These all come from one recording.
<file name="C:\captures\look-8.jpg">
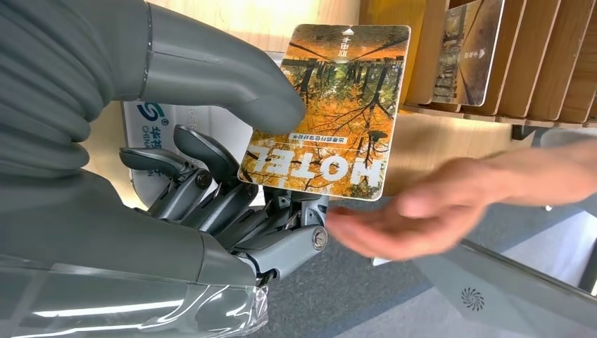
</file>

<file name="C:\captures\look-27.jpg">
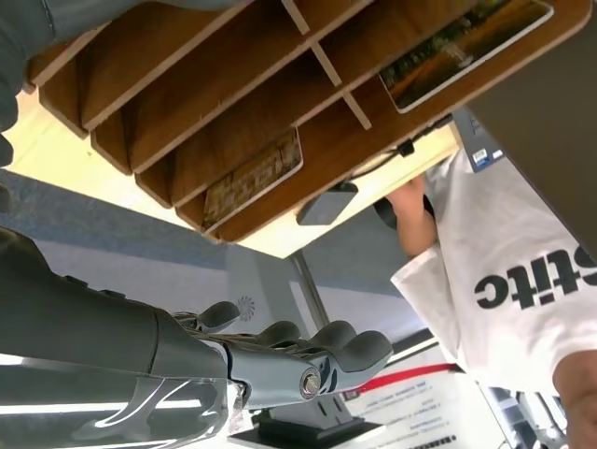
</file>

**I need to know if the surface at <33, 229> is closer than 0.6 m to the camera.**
no

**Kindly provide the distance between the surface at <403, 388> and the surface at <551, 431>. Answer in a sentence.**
The distance separating the surface at <403, 388> and the surface at <551, 431> is roughly 5.94 m.

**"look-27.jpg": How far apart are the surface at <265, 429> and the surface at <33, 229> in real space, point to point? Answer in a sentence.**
distance from the surface at <265, 429> to the surface at <33, 229> is roughly 1.10 m

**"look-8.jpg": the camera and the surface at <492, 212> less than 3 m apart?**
yes

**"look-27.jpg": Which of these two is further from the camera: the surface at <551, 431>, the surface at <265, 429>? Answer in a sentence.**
Between the surface at <551, 431> and the surface at <265, 429>, the greater distance from the camera belongs to the surface at <551, 431>.

